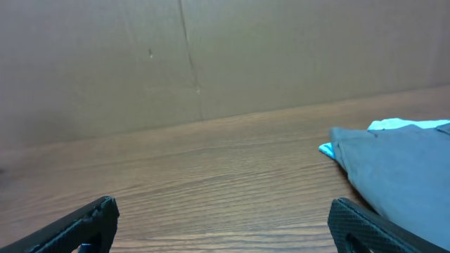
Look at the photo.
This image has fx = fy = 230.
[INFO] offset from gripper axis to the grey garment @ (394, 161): 23.3 cm to the right, 10.1 cm down
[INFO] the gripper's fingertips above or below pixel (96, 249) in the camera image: above
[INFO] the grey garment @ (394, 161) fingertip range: 31.6 cm
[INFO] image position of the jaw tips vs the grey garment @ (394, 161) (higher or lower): lower
